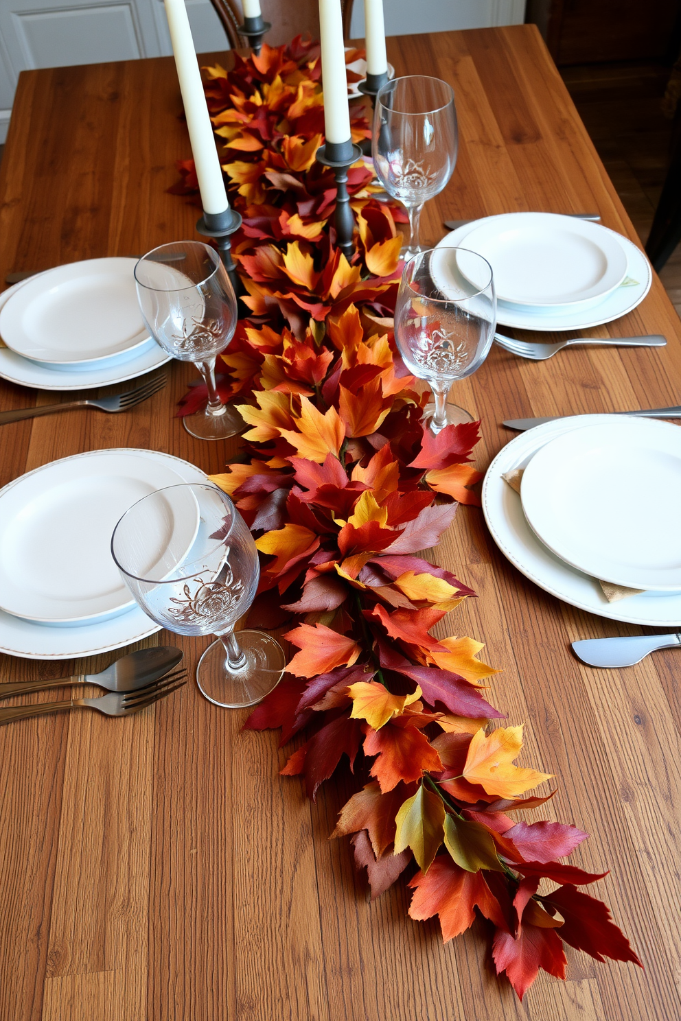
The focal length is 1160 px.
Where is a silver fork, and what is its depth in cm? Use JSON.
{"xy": [574, 341], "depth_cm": 137.4}
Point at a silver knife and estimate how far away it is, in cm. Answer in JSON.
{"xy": [576, 215], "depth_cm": 157.2}
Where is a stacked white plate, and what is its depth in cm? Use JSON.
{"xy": [555, 270], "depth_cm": 146.0}
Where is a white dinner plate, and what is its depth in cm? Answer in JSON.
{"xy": [582, 313], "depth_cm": 140.4}
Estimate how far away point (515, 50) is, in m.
1.980
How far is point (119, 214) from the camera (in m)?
1.685
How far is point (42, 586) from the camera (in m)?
1.165
